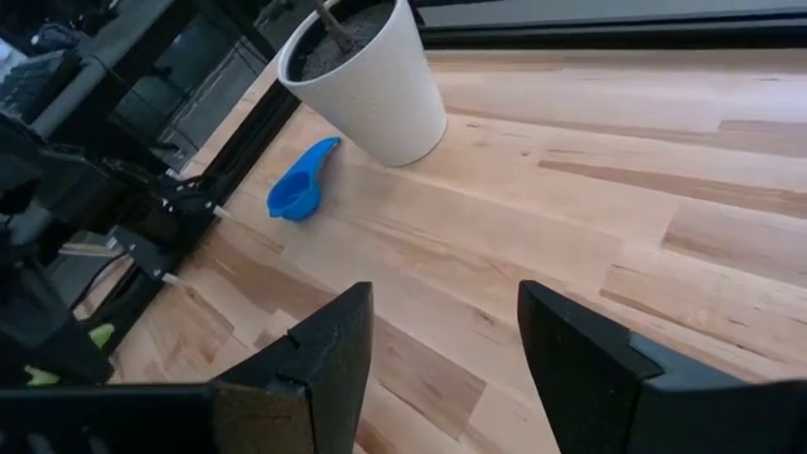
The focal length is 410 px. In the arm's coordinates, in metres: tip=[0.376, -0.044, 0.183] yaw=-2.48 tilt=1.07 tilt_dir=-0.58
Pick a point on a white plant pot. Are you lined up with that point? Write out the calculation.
White plant pot: at (367, 76)
Going straight down, the gripper lands at: (588, 420)
Error right in the picture ≈ -0.089 m
Error up in the picture ≈ 0.243 m
Picture right, in the arm's axes = (cos(yaw), sin(yaw)) = (cos(-2.48), sin(-2.48)) = (-0.789, -0.614)
Picture up, in the arm's axes = (-sin(yaw), cos(yaw)) = (0.614, -0.789)
Move = error right × picture right + error up × picture up = -0.089 × (-0.789, -0.614) + 0.243 × (0.614, -0.789) = (0.219, -0.137) m
Target = tip + move = (0.376, -0.044) + (0.219, -0.137) = (0.595, -0.181) m
Length of the move = √(0.219² + (-0.137)²) = 0.258 m
Lined up (within 0.02 m)? 0.258 ≥ 0.02, so no
